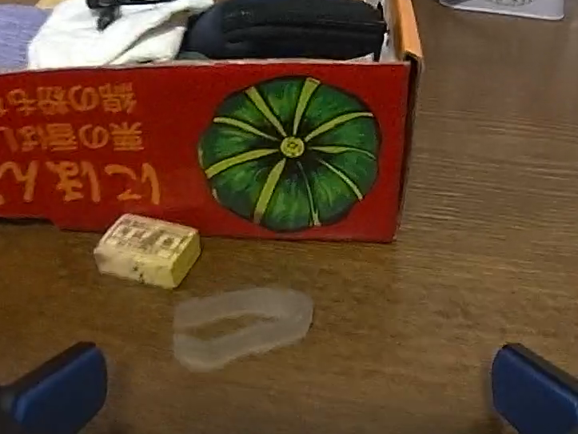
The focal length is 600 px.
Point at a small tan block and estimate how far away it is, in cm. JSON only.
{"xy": [142, 249], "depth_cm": 19.3}
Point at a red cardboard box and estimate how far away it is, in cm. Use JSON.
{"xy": [262, 147], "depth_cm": 18.8}
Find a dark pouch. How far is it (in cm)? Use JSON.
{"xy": [253, 25], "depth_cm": 20.7}
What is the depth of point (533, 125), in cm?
28.5
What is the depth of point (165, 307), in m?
0.187
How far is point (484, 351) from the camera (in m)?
0.170
